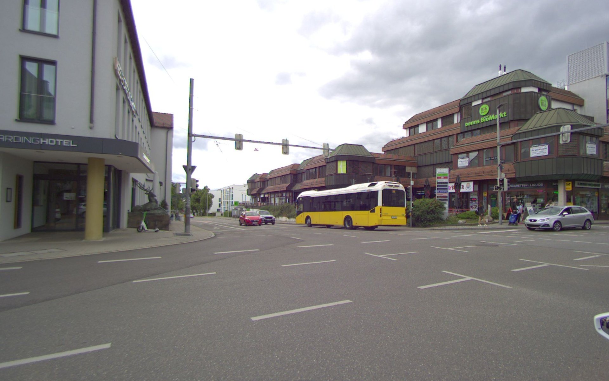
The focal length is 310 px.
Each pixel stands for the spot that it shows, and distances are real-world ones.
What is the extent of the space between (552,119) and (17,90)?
34.7 metres

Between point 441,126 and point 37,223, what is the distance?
44794mm

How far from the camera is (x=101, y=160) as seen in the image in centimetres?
1331

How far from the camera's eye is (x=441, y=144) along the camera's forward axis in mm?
45702

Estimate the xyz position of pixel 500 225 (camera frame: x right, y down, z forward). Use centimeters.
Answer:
(1294, 209, 2083)

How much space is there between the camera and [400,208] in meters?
21.6

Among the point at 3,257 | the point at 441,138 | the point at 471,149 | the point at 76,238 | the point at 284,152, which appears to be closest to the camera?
the point at 3,257

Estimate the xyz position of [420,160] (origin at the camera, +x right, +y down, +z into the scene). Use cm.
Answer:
(1721, -472, 4718)

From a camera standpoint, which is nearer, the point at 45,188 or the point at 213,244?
the point at 213,244

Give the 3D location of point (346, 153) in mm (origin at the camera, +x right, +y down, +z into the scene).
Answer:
(5413, -5125, 42249)

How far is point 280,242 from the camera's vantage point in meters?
12.1

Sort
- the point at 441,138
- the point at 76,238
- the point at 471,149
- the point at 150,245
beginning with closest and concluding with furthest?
the point at 150,245 < the point at 76,238 < the point at 471,149 < the point at 441,138

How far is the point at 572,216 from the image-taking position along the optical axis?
1844 centimetres

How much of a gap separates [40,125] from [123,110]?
18.0ft

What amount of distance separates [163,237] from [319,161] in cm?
3647

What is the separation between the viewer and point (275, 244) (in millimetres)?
11520

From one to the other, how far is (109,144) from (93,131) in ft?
4.80

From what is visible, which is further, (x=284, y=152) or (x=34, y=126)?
(x=284, y=152)

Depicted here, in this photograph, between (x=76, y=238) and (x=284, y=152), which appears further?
(x=284, y=152)

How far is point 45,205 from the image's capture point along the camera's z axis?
16.4 m

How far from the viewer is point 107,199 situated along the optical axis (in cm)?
1504

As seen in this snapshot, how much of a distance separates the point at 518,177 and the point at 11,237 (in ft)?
114

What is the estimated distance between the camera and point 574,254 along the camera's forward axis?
863 centimetres
